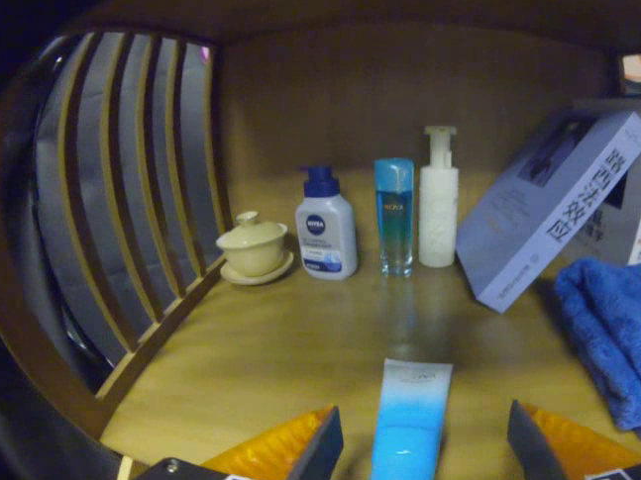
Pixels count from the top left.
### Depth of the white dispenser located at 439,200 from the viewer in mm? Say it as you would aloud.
Three hundred twelve millimetres

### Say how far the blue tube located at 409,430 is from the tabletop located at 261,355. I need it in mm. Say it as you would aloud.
One hundred forty-three millimetres

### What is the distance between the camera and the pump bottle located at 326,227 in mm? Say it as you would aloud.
Three hundred twenty-three millimetres

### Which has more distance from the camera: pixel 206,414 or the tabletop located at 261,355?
The tabletop located at 261,355

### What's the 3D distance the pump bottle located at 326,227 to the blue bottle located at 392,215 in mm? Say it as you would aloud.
Sixty-six millimetres

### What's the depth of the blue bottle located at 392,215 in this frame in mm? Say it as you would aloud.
Three hundred ten millimetres

